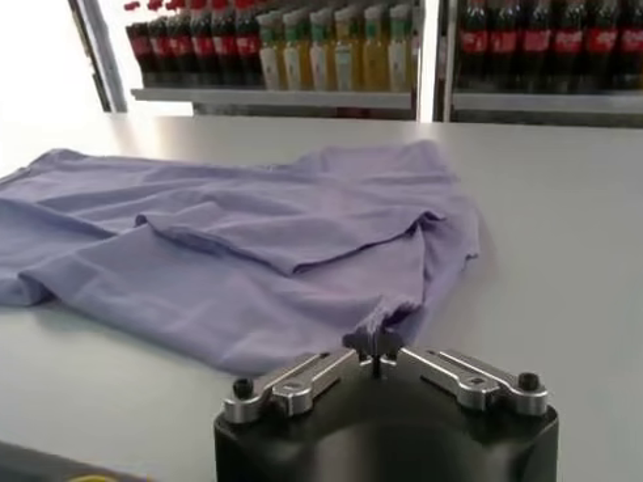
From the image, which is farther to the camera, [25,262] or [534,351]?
[25,262]

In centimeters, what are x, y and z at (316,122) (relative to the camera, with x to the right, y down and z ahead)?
(-0.7, -18.3, 67.7)

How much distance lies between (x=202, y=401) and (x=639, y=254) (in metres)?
0.342

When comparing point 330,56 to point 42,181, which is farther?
point 330,56

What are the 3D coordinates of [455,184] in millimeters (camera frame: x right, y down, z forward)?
(142, -60, 452)

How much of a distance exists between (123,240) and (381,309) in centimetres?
21.5

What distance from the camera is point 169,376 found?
270mm

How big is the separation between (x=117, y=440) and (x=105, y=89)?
1.370 meters

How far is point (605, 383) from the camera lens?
0.757ft

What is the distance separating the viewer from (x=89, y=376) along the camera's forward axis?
277mm

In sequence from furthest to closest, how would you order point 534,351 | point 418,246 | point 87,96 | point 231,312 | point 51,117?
point 87,96 > point 51,117 > point 418,246 > point 231,312 > point 534,351

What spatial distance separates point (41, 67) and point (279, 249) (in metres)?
2.607

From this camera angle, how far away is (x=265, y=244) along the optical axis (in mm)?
359

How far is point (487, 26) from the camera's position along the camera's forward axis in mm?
1009

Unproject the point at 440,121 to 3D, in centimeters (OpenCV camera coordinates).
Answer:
(29.7, -29.7, 106.0)

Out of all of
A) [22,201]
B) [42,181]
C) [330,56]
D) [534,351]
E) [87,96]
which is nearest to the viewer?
[534,351]

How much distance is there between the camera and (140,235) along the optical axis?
0.363 m

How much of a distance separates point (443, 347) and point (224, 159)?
409 mm

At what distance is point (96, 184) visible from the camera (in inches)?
20.93

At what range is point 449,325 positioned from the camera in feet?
0.929

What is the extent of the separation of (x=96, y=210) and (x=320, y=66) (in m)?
0.875

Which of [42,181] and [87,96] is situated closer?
[42,181]

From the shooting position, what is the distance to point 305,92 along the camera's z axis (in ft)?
3.987
